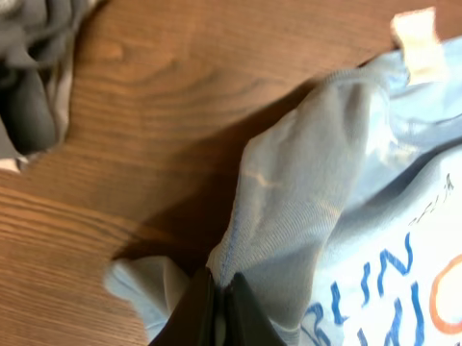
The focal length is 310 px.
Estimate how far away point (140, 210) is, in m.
0.234
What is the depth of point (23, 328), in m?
0.250
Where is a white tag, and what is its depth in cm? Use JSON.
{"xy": [414, 32], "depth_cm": 21.1}
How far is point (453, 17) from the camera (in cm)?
21.0
